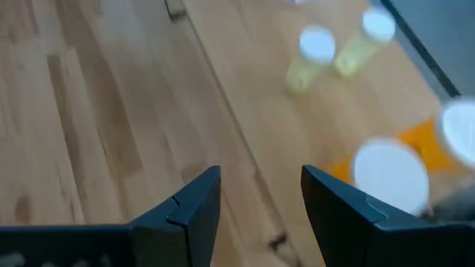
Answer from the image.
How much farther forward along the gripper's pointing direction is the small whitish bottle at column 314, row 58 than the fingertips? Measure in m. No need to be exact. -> 0.08
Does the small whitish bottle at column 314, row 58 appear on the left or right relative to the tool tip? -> right
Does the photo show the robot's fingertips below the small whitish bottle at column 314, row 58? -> yes
